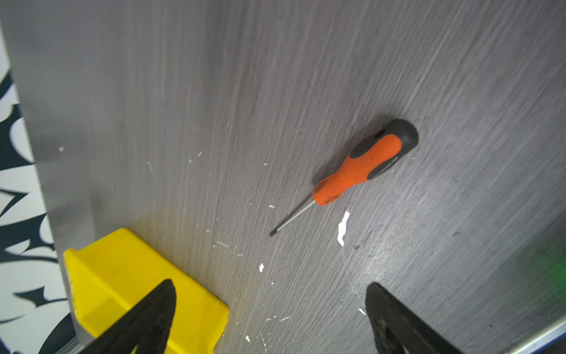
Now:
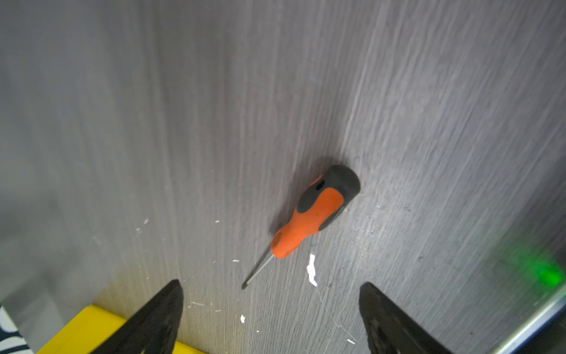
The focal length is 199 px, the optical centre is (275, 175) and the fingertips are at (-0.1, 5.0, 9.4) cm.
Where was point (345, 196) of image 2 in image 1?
[403, 145]
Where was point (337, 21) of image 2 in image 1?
out of view
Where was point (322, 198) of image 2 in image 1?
[380, 143]
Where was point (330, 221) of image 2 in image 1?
[380, 171]
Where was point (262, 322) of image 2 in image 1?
[279, 274]
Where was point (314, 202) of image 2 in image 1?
[371, 147]
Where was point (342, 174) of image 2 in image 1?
[404, 125]
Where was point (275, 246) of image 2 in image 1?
[317, 191]
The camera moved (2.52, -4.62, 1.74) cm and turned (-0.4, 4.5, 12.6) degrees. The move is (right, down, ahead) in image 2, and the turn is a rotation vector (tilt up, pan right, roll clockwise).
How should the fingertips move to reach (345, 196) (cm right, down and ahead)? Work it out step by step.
In image 1: (403, 145)
Lens distortion: small
Corrected for the turn = (403, 145) rotated by (0.4, -4.5, -12.6) degrees = (373, 121)
Parallax in y = 121 - 196 = -75 px
Pixels from centre = 121 - 175 = -54 px
Depth = (focal length · move down - pixels from centre · move ahead) / parallax = (199 · (-4.62) - (-54) · 1.74) / (-75) = (-919.38 - (-93.96)) / (-75) = -825.42 / (-75) = 11.0 cm
Right of the camera ≈ 3.9 cm
Down from the camera ≈ 1.0 cm
Offset = (right, down, depth) - fingertips = (3.9, 1.0, 11.0) - (-0.1, 5.0, 9.4) = (4.0, -4.0, 1.6) cm
If I closed now, would that point be between the fingertips? no
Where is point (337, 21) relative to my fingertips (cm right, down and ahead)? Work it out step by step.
In image 1: out of view, so can't triangulate
Depth by eye ≈ 10.1 cm
Right of the camera ≈ 3.2 cm
Down from the camera ≈ -7.4 cm
Offset = (right, down, depth) - fingertips = (3.2, -7.4, 10.1) - (-0.1, 5.0, 9.4) = (3.3, -12.4, 0.7) cm
If I closed now, would that point be between the fingertips? no
